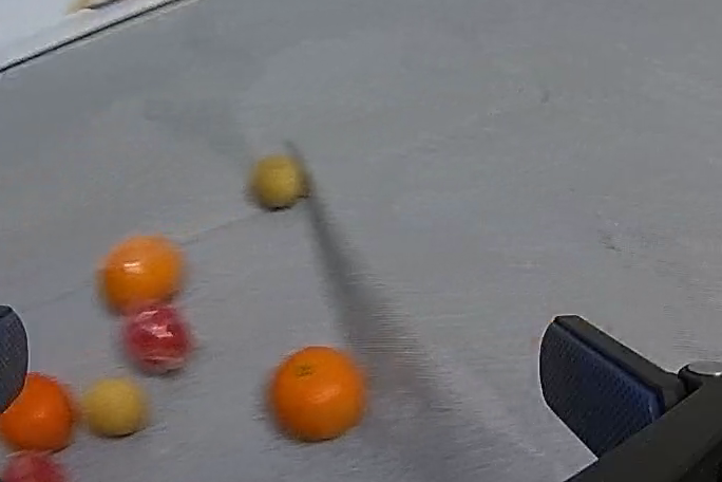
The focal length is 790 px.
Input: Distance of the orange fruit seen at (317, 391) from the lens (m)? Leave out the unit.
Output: 0.295
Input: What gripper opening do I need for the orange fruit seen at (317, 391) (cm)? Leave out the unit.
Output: 4.1
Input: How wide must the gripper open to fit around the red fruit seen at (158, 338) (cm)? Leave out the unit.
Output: 3.0
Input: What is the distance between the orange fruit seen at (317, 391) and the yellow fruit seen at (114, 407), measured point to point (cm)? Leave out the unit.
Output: 8.7
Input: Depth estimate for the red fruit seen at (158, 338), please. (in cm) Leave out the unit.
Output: 33.0
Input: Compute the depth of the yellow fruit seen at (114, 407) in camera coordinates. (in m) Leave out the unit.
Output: 0.313
